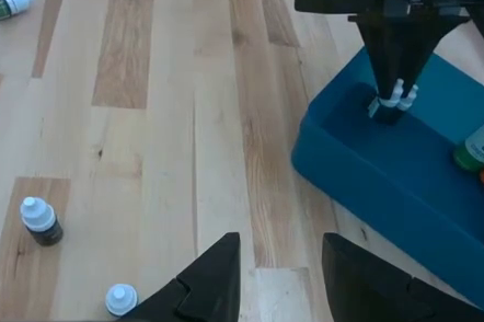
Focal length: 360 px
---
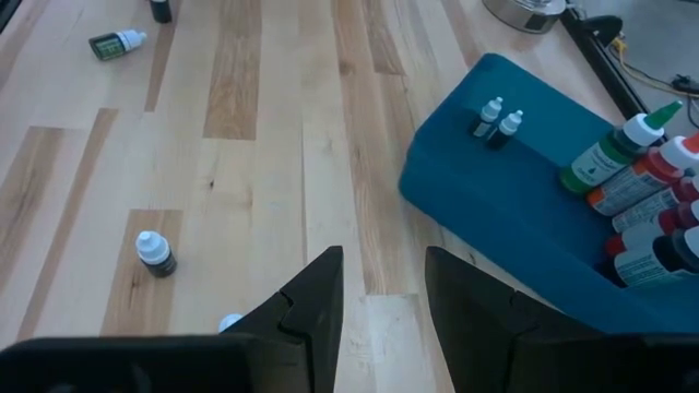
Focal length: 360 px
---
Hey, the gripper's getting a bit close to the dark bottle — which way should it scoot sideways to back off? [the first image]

right

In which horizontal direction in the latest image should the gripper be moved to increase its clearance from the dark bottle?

left

